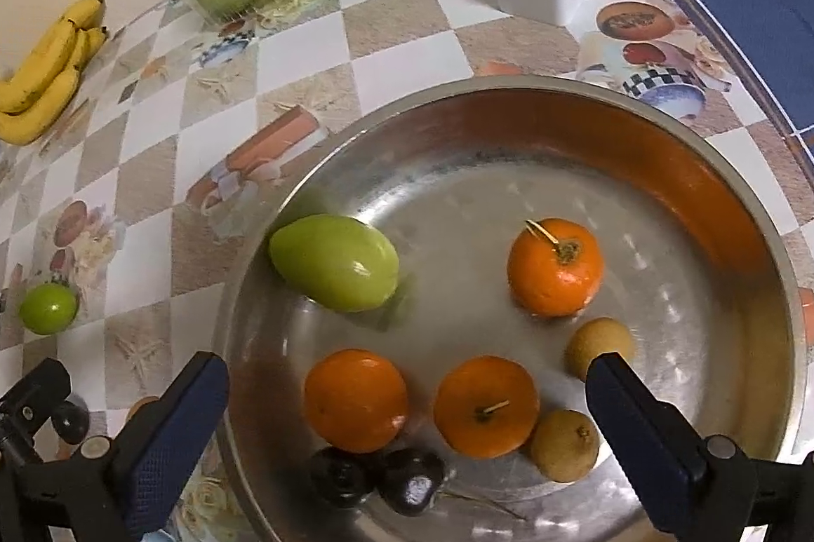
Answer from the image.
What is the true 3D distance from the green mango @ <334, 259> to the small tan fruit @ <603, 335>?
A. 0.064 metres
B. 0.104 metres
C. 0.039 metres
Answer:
B
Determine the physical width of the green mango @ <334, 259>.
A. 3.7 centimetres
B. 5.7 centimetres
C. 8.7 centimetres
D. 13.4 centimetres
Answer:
A
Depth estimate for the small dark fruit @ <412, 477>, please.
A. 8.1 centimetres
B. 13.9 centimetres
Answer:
B
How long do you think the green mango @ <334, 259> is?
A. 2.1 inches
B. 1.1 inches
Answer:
A
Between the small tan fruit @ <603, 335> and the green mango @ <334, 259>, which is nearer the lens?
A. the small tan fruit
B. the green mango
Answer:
A
